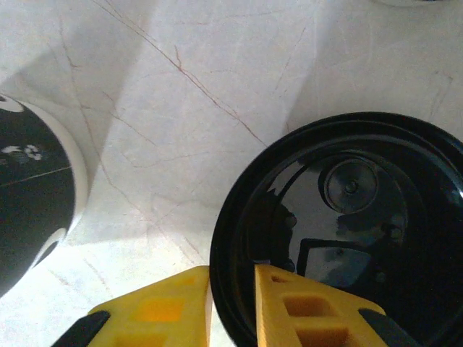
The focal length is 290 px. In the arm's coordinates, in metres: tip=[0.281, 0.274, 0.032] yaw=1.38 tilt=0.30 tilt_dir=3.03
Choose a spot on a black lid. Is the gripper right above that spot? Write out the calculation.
Black lid: pixel (347, 217)
Spot straight below the gripper: (232, 277)
Offset right in the image ≈ 0.040 m
Offset up in the image ≈ 0.019 m
Image right, in the arm's axes = (cos(yaw), sin(yaw)) = (cos(1.38), sin(1.38)) = (0.190, 0.982)
Image up, in the arm's axes = (-sin(yaw), cos(yaw)) = (-0.982, 0.190)
Move = offset right * image right + offset up * image up = 0.040 * (0.190, 0.982) + 0.019 * (-0.982, 0.190) = (-0.011, 0.043) m
Goal = tip + move = (0.281, 0.274) + (-0.011, 0.043) = (0.270, 0.317) m
Length of the move = sqrt((-0.011)^2 + 0.043^2) = 0.044 m
Lined up (within 0.02 m)? 0.044 >= 0.02, so no
